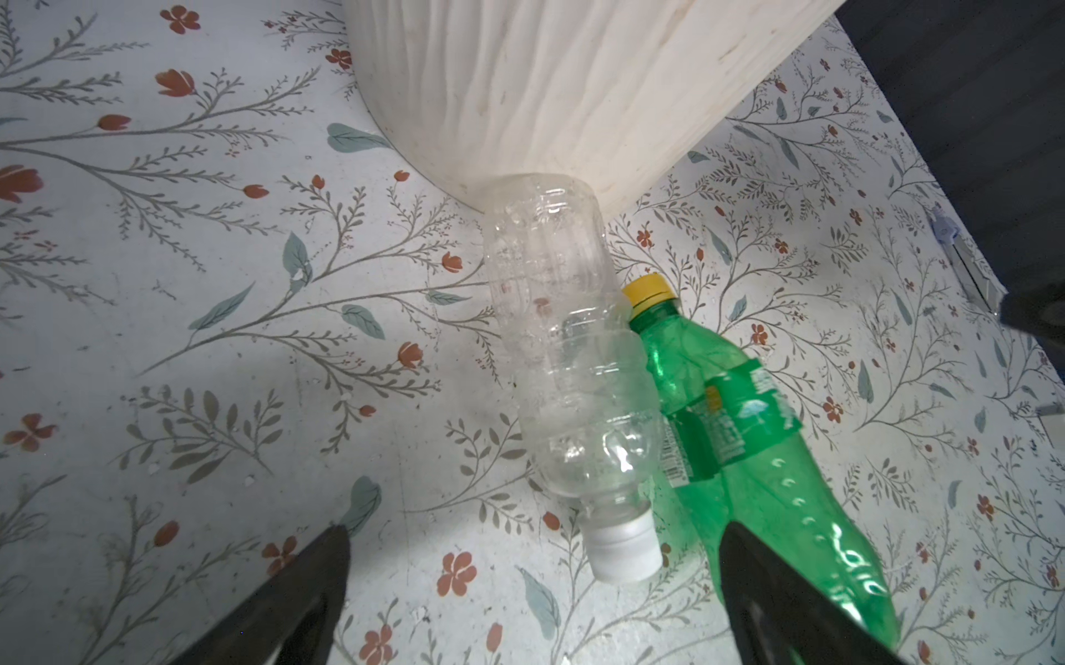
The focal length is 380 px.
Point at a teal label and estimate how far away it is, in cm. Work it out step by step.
Position in the image: (752, 417)
Opposite edges: (710, 428), (779, 393)
Size in the image = √((779 - 710)² + (428 - 393)²) = 77 px
Actual size ≈ 3.1 cm
Distance from the camera = focal length · actual size / size in the image = 380 · 3.1 / 77 = 15.3 cm
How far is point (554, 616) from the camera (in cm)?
16.9
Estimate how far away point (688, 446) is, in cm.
16.4
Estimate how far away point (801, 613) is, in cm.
6.7
